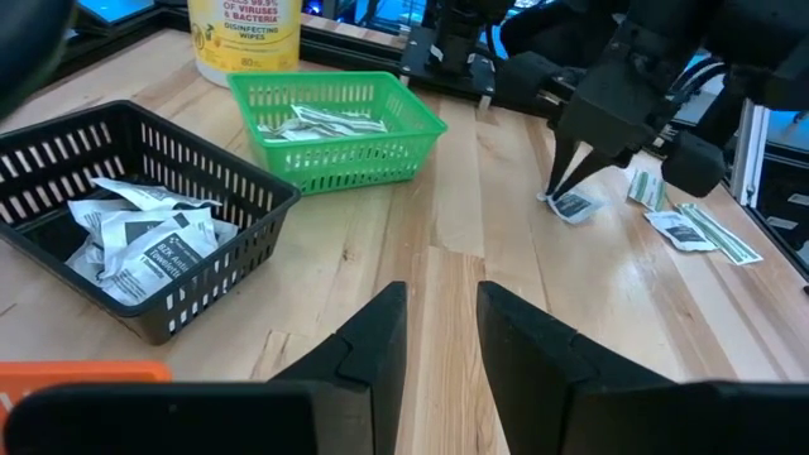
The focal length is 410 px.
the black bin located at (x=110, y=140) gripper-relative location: Left by 21.5 centimeters, up by 1.9 centimeters, forward by 18.7 centimeters
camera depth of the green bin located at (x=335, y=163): 31.5 centimeters
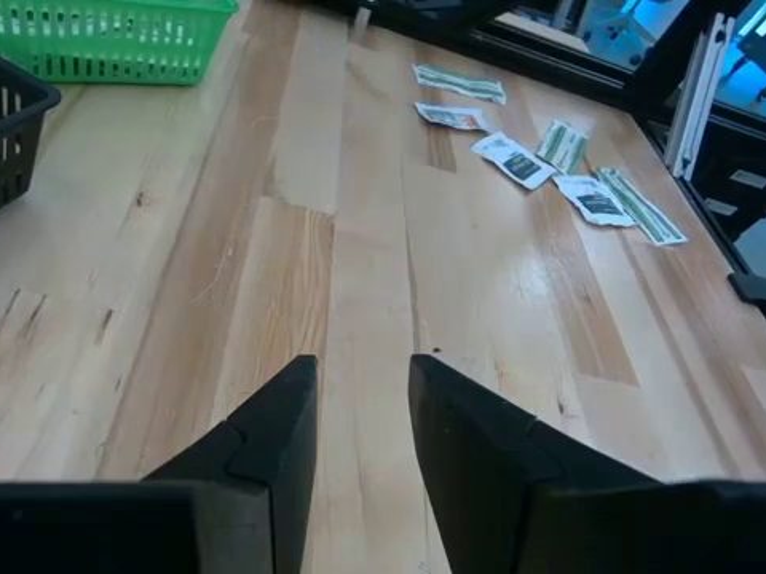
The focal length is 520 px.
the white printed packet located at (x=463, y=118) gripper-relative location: Right by 10.8 centimeters, up by 4.5 centimeters, forward by 35.4 centimeters
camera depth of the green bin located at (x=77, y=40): 28.5 centimeters
